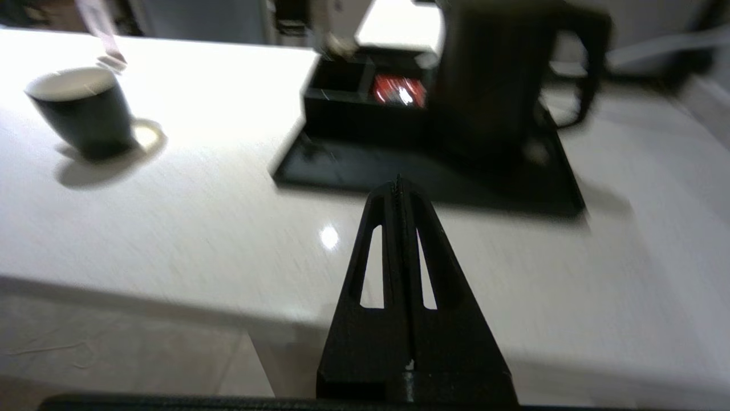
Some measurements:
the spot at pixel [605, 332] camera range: 30.4 cm
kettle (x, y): [496, 73]
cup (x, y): [82, 112]
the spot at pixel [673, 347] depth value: 29.7 cm
